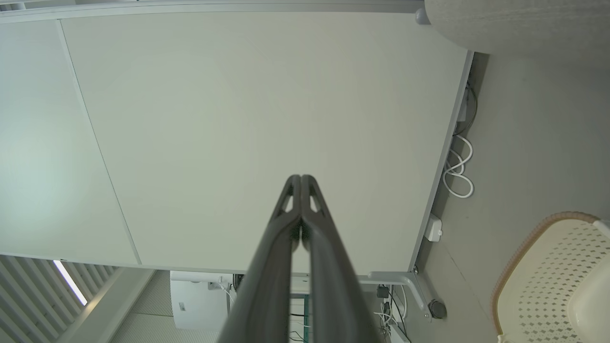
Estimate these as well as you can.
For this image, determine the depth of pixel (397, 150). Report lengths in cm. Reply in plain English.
Pixel (397, 150) has a depth from the camera of 76.1 centimetres.
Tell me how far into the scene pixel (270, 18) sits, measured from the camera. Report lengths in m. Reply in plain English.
Along the camera's viewing axis, pixel (270, 18) is 0.607 metres out.
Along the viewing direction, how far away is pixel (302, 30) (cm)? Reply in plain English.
Relative to the camera, pixel (302, 30) sits at a depth of 61.9 centimetres.
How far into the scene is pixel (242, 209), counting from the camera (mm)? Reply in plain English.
From the viewpoint of this photo, pixel (242, 209) is 882 millimetres away.
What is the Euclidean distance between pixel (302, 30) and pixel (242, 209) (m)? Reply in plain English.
The Euclidean distance from pixel (302, 30) to pixel (242, 209) measures 0.627 metres.
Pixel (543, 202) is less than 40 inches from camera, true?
Yes
